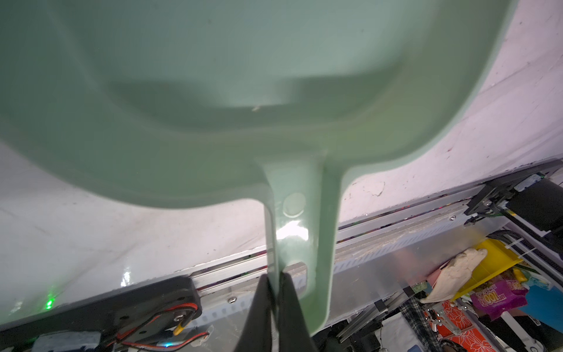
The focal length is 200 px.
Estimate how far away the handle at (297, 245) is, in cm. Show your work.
Actual size: about 2.7 cm
Opposite edges: (267, 247), (334, 243)
Size in the image = sqrt((334 - 267)^2 + (247 - 243)^2) = 67 px
Distance from the camera = focal length * actual size / size in the image = 200 * 2.7 / 67 = 8.1 cm
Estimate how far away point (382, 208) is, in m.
0.207
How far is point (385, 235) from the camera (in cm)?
26.8
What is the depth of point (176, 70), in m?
0.064
